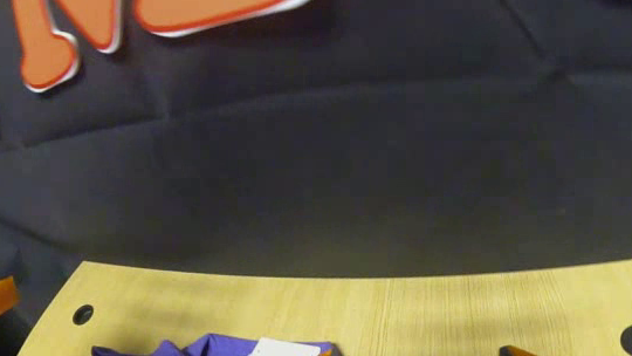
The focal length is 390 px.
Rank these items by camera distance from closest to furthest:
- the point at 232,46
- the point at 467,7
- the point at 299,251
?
the point at 467,7 < the point at 232,46 < the point at 299,251

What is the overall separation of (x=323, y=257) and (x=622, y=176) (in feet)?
1.143

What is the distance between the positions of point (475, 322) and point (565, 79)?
312 mm

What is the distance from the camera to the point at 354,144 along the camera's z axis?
0.301 metres

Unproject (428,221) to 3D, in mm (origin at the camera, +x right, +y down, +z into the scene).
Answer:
(112, 50, 361)

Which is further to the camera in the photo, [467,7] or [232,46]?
[232,46]

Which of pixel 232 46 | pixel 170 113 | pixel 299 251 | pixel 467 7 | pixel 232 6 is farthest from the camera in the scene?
pixel 299 251

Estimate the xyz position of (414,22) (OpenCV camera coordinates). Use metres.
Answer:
(0.056, -0.112, 0.213)

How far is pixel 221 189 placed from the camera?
0.377 metres

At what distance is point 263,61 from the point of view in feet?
0.840

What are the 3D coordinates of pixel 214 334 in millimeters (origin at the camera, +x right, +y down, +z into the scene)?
(-140, 218, 432)

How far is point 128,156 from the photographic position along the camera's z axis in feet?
1.197

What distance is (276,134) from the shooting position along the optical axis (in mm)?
306

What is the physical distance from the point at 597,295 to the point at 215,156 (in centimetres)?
46.1

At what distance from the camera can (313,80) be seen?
261 millimetres

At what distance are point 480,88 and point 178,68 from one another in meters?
0.227

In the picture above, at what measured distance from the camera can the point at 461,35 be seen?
0.695 feet

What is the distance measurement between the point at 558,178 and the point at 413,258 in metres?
0.202

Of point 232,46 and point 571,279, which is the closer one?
point 232,46

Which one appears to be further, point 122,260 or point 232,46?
point 122,260

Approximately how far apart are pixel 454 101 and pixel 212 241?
1.166 ft

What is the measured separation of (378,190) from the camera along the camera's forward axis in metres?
0.338

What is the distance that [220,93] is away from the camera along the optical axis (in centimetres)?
28.4
